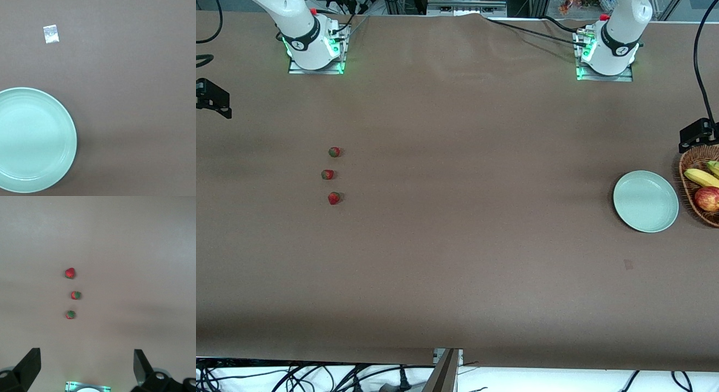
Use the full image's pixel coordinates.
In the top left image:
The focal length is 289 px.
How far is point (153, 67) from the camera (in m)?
0.525
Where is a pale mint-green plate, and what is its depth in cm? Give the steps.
Position in the image: (23, 139)
Edge pixels: (23, 87), (23, 192)
Span in pixels = 192 - 87 = 105 px
True span ≈ 19.9 cm
Distance = focal length · true span / span in pixels = 289 · 19.9 / 105 = 54.8 cm
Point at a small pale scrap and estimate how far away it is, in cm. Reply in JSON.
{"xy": [51, 33], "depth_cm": 51.6}
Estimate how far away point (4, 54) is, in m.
0.523
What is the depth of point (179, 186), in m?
0.565
